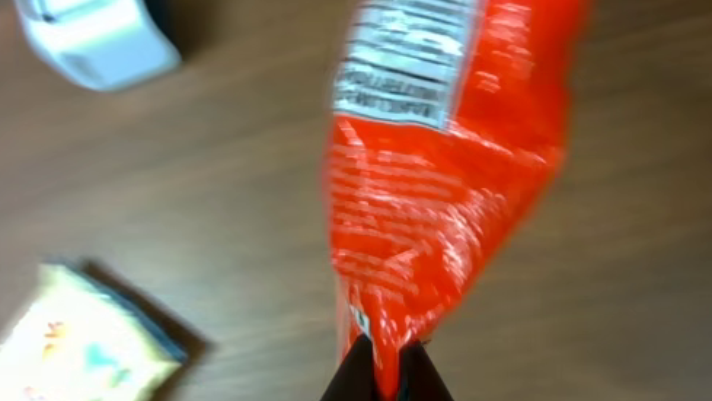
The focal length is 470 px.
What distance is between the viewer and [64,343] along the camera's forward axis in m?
0.347

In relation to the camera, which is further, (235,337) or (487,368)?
(235,337)

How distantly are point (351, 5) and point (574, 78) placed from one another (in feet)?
0.597

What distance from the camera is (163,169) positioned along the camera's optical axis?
384 mm

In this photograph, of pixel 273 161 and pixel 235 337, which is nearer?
pixel 235 337

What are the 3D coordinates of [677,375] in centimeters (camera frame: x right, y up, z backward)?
(17.9, -9.7, -25.2)

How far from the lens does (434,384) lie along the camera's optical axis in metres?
0.071

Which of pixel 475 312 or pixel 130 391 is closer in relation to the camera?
pixel 475 312

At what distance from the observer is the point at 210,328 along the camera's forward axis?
338 millimetres

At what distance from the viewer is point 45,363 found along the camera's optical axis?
1.129ft

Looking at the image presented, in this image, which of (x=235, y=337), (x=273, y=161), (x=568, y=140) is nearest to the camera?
(x=568, y=140)

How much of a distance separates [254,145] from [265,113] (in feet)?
0.089

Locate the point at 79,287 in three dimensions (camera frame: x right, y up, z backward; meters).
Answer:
(-0.202, -0.064, -0.361)

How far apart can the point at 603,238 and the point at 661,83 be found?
111 mm

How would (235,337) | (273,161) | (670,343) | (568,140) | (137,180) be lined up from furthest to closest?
(137,180)
(273,161)
(235,337)
(568,140)
(670,343)

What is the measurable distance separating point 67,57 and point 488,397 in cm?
38.8

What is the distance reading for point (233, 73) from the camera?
1.279ft

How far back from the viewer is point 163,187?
38.0 centimetres

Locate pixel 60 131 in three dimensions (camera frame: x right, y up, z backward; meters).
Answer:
(-0.257, 0.060, -0.425)

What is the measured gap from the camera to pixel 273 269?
0.336 m

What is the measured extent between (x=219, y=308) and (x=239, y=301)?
0.016 meters

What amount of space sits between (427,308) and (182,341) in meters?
0.303

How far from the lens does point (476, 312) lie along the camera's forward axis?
290 mm
